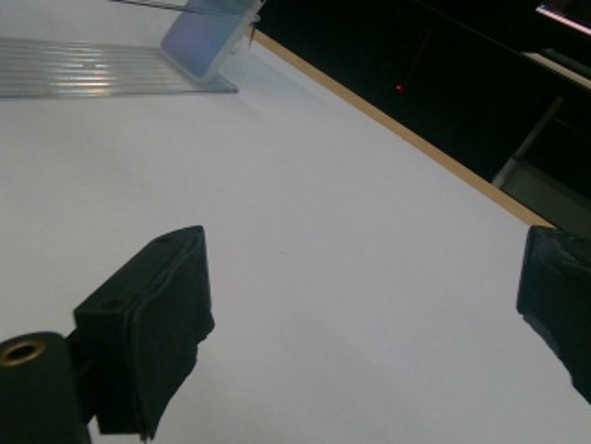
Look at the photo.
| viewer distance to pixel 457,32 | 102.0 cm |
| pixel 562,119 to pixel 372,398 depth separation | 124.3 cm |
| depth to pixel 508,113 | 154.2 cm |
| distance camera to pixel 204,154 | 30.3 cm |
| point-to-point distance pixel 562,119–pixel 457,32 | 72.0 cm |
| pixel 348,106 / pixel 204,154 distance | 24.1 cm |
